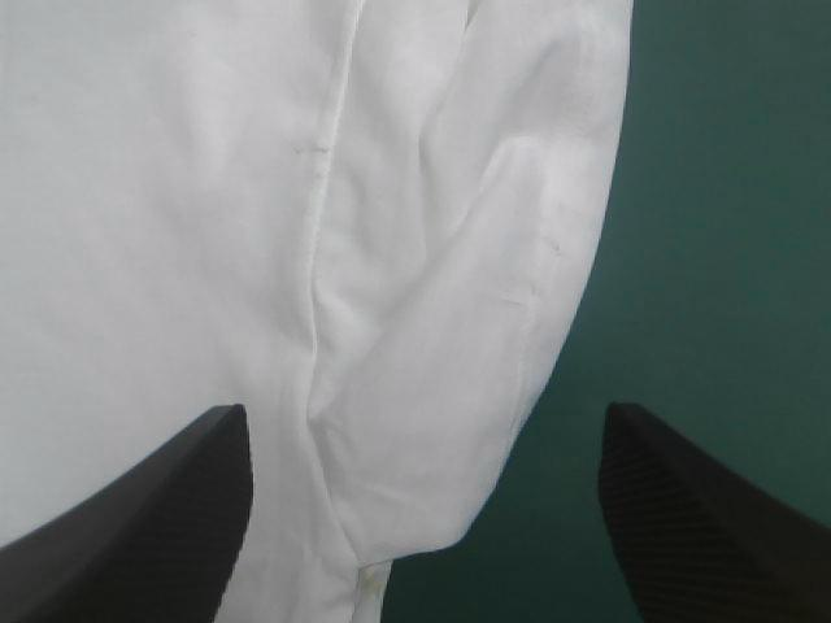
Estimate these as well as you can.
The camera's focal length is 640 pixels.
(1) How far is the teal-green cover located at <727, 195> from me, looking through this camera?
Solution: 212 mm
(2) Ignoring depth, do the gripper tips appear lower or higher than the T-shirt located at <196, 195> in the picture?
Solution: Lower
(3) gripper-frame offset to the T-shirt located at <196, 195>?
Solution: Left 75 mm / up 24 mm / forward 110 mm
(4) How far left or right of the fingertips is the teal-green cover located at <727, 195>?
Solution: Right 101 mm
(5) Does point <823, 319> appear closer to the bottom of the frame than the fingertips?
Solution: No
